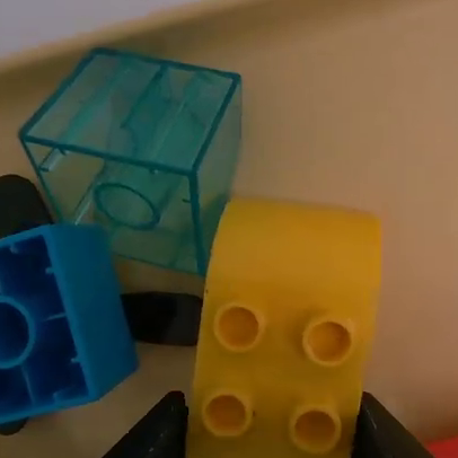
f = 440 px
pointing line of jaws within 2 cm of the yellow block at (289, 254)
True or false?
false

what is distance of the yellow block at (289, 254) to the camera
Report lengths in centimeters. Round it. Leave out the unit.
8

